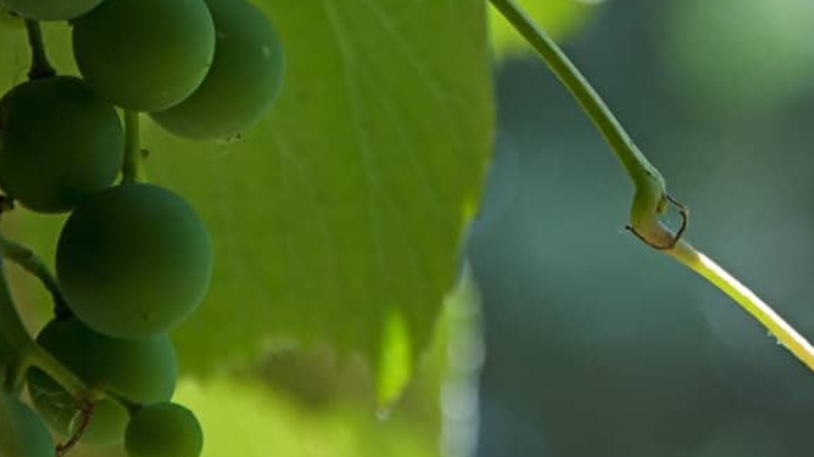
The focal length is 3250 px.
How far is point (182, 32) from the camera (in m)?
0.238
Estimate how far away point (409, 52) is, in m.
0.320
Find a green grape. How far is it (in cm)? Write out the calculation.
Location: (134, 262)
Edge pixels: (70, 308), (197, 211)
Size in the image = √((197 − 70)² + (308 − 211)²) = 160 px
Actual size ≈ 1.1 cm
Distance from the camera = focal length × actual size / size in the image = 3250 × 1.1 / 160 = 22.3 cm
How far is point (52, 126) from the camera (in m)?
0.234
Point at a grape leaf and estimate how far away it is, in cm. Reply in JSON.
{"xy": [343, 28], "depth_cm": 32.0}
